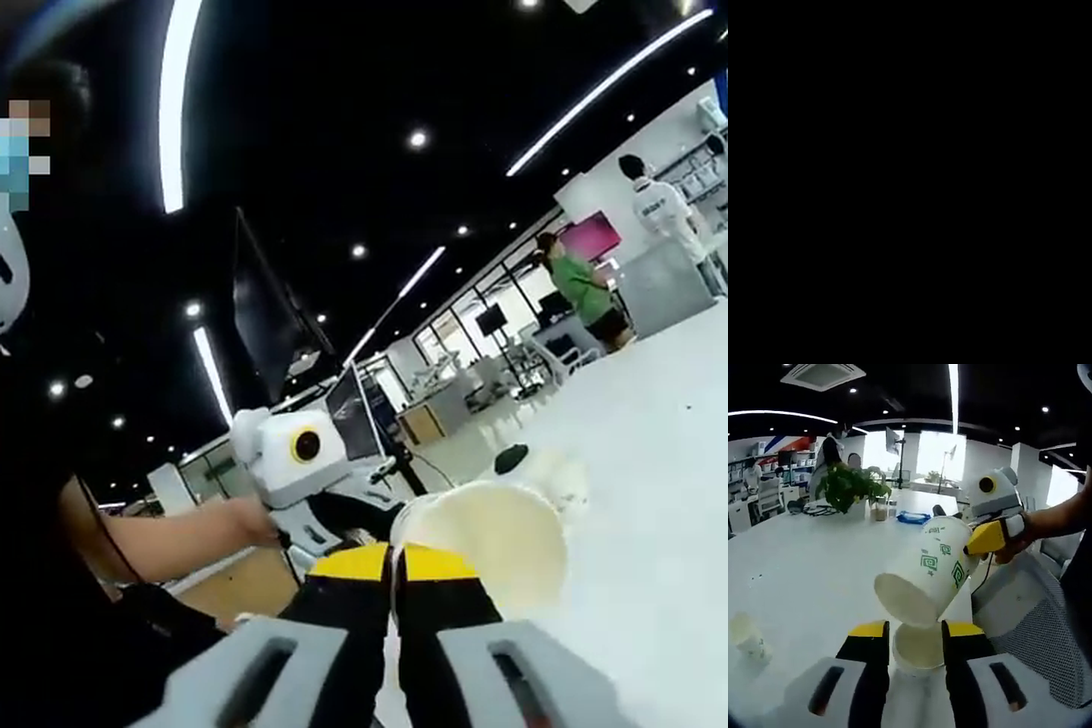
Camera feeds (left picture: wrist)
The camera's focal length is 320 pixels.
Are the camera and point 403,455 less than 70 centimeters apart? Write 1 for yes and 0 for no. 0
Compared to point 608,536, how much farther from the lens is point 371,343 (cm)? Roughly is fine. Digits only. 594
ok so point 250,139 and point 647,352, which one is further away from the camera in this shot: point 250,139
